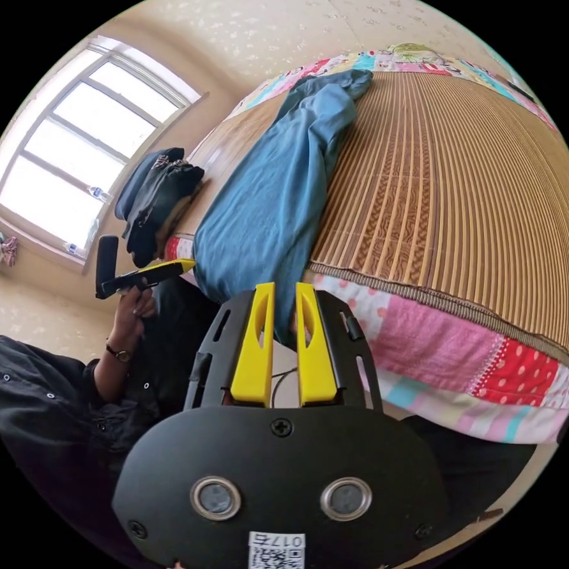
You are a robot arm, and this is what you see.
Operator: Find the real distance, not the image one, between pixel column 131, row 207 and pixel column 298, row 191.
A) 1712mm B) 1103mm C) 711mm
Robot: C)
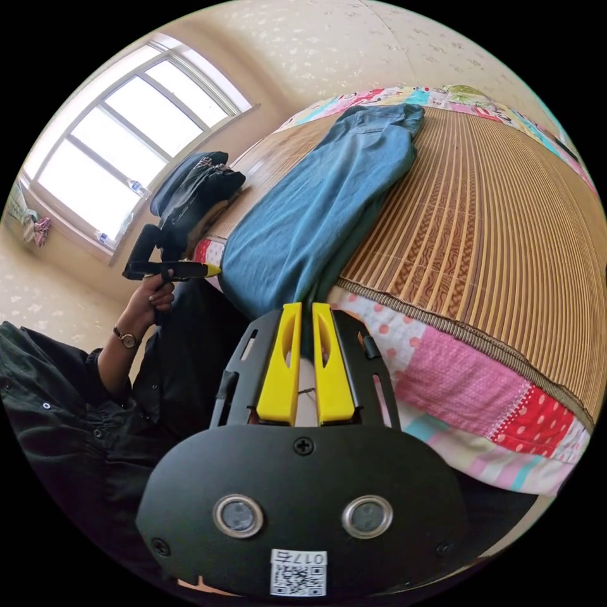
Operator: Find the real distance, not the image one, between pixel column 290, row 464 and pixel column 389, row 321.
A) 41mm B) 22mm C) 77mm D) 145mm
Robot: D)
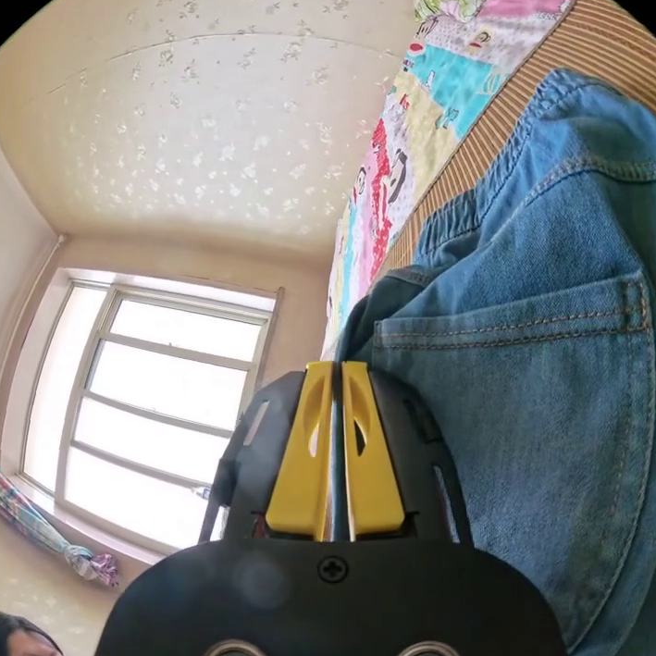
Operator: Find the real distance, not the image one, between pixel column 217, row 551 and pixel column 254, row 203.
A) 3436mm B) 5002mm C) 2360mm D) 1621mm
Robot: D)
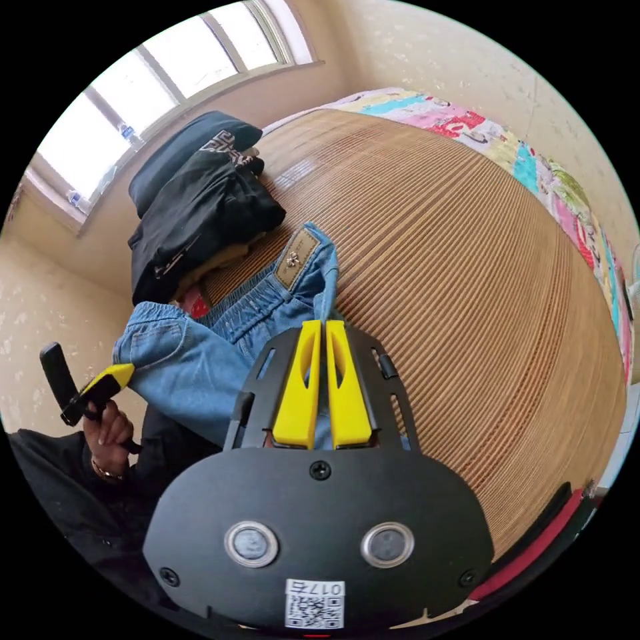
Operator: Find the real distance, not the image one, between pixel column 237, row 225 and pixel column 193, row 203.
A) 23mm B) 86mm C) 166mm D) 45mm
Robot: B)
